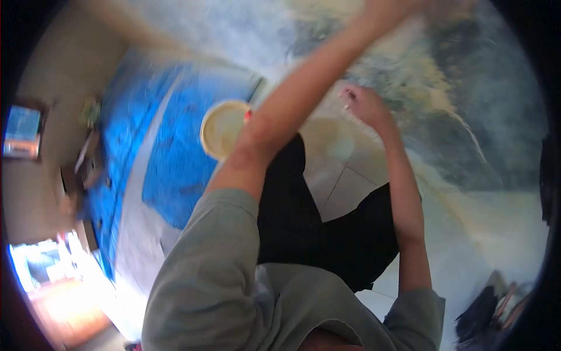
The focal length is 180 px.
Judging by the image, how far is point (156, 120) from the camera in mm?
716

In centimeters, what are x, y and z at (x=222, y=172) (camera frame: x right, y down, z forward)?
(-6.6, -0.8, 20.5)

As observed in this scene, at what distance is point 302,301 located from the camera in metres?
0.191

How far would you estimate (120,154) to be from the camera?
29.54 inches

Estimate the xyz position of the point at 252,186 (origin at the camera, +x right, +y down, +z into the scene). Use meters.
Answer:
(-0.029, 0.007, 0.202)

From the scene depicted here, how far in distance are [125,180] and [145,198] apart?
0.228m

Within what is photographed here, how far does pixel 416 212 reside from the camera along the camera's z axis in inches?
10.22

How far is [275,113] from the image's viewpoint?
0.663ft

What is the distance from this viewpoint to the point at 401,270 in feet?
0.821

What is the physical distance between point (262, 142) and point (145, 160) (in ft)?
2.694

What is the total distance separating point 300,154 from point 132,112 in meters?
1.021

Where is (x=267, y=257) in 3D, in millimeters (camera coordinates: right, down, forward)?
(-24, 183, 397)

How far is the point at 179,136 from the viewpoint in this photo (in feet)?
2.302

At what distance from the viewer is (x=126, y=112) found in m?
0.746

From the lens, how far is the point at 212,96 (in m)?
0.691
